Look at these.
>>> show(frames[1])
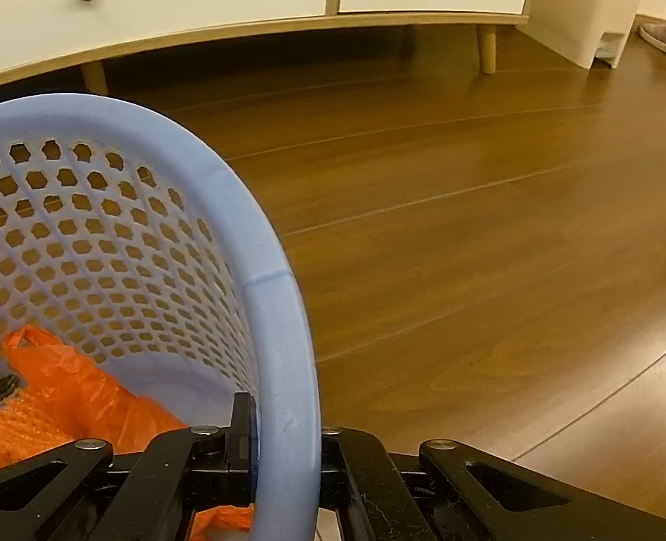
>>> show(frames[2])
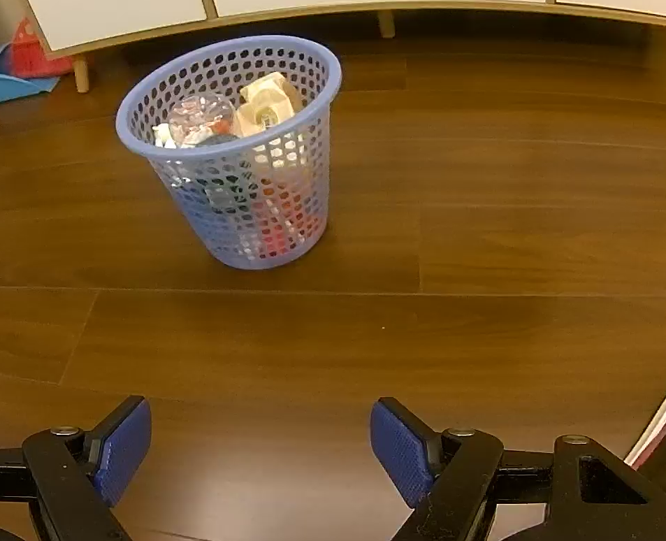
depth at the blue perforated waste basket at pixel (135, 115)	21.7 inches
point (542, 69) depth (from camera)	38.6 inches
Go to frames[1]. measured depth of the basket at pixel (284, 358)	3.8 inches
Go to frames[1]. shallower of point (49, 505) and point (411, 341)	point (49, 505)
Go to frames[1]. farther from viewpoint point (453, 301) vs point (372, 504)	point (453, 301)
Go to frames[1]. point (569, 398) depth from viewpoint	17.6 inches
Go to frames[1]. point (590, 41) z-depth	43.1 inches
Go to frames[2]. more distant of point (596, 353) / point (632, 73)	point (632, 73)
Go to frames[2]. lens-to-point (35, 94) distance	44.6 inches
